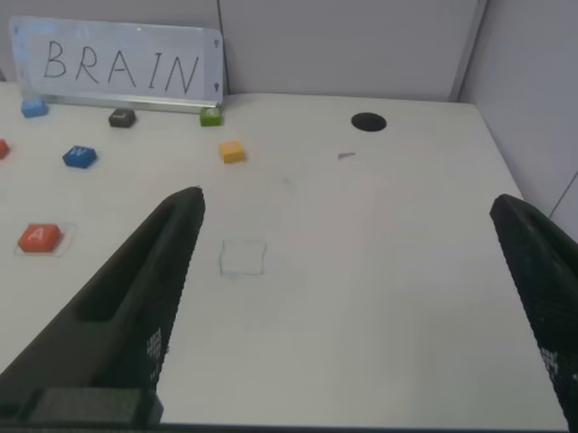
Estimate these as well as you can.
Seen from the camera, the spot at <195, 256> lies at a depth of 18 inches.
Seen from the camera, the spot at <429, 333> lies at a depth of 15 inches.
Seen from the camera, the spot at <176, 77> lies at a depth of 26 inches.
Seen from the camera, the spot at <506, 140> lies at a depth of 23 inches.
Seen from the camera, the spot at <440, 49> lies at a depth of 25 inches.
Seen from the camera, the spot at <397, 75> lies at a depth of 27 inches.
